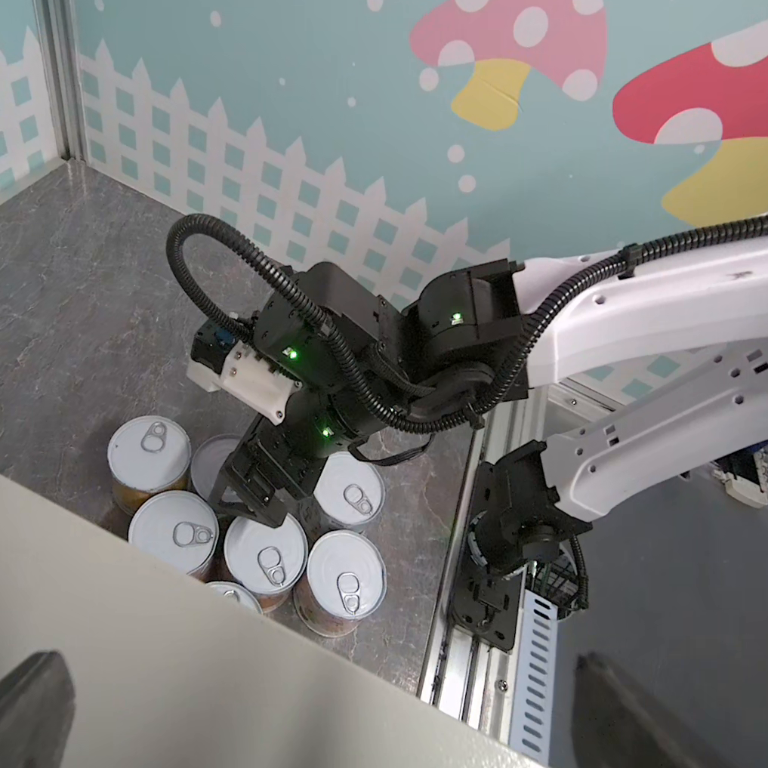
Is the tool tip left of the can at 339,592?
yes
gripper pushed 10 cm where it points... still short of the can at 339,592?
yes
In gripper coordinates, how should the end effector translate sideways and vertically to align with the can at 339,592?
right: 2.5 cm, down: 25.8 cm
